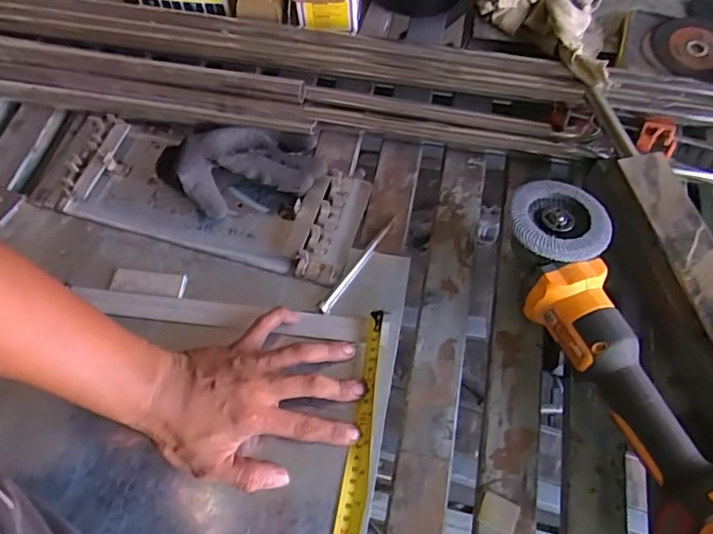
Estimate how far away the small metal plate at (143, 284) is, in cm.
54.2
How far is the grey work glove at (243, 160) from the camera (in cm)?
57.6
